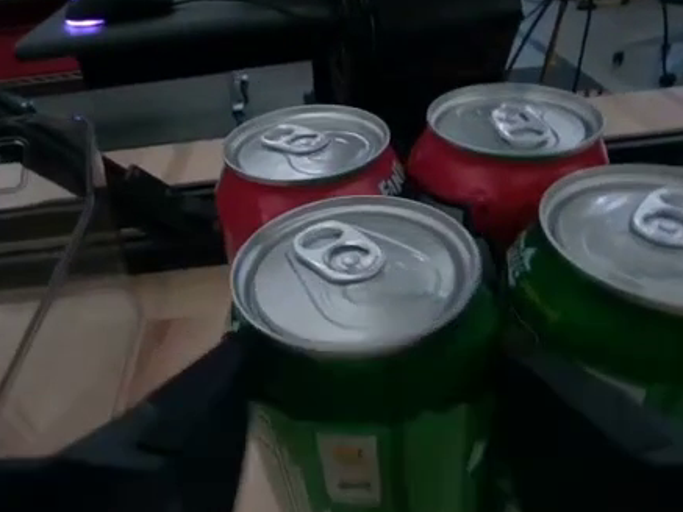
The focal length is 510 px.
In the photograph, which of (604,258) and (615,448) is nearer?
(615,448)

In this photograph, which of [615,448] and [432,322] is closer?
[615,448]

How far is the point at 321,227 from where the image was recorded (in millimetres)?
104

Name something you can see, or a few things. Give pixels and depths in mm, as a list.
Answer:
- red cans (300, 163): 145 mm

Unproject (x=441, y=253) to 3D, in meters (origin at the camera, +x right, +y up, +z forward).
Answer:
(0.019, 0.000, 0.099)

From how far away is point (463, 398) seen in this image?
92 mm

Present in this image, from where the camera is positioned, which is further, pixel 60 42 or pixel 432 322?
pixel 60 42

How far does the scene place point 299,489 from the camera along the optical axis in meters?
0.104

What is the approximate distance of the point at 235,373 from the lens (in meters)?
0.084

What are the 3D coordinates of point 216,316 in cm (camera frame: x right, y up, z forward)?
(-6.7, -3.2, 26.5)

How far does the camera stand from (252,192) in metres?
0.141

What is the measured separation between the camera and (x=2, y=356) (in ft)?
0.823

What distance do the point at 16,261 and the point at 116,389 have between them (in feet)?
0.443

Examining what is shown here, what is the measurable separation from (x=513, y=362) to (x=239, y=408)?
0.048m

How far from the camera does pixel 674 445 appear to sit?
6.2 centimetres

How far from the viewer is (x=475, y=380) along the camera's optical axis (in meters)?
0.094

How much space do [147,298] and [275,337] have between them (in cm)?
21.6

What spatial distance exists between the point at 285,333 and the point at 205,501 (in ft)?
0.096
